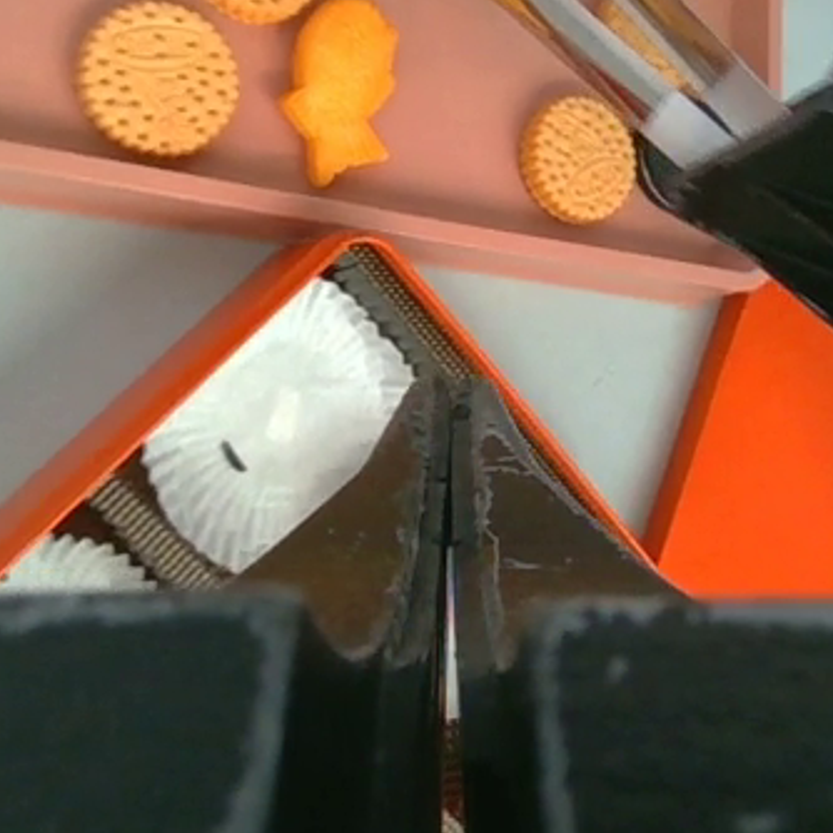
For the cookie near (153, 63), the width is 5 cm.
